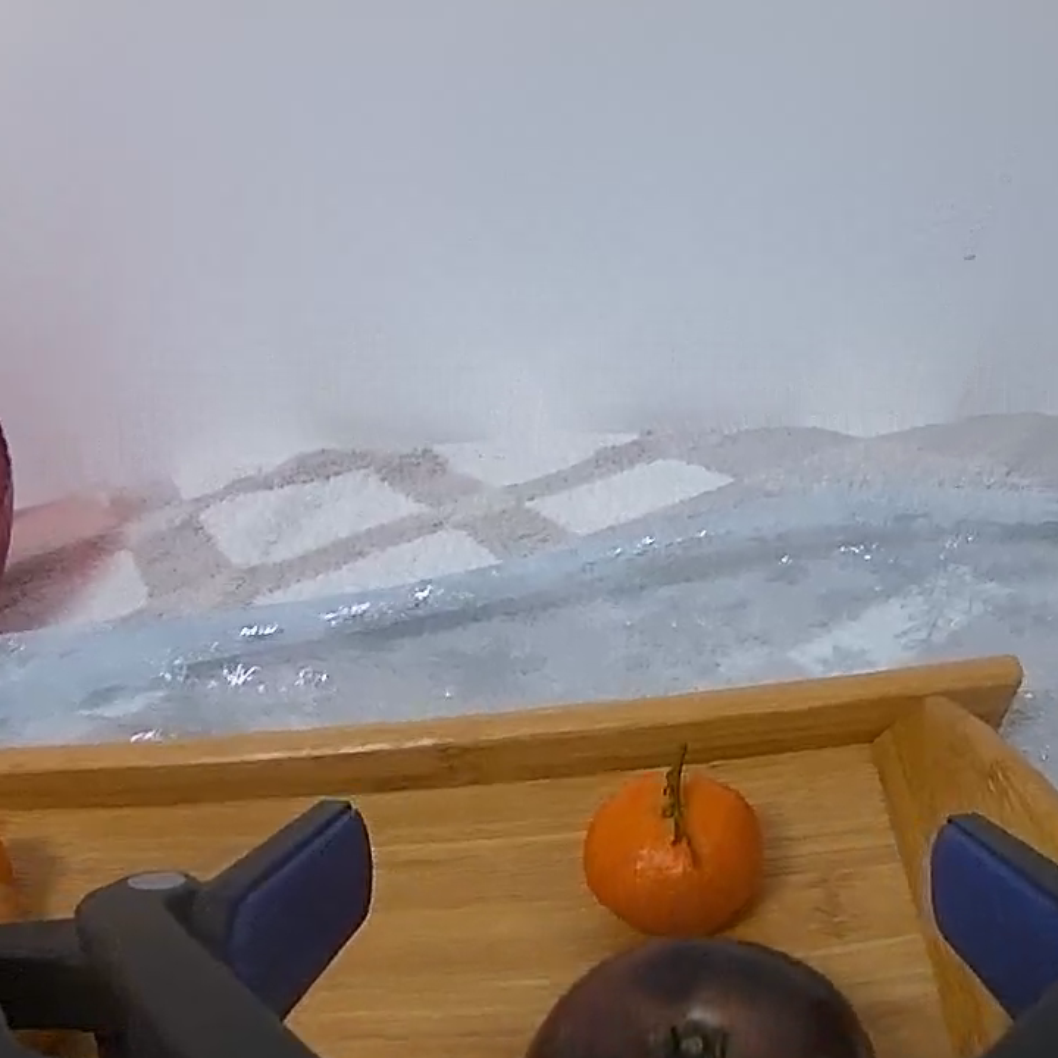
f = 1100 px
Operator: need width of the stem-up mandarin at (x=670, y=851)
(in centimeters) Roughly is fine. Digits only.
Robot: 4
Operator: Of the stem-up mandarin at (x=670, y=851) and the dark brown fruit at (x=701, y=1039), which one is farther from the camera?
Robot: stem-up mandarin
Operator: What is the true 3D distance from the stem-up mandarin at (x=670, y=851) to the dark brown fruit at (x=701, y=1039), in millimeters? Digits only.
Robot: 67
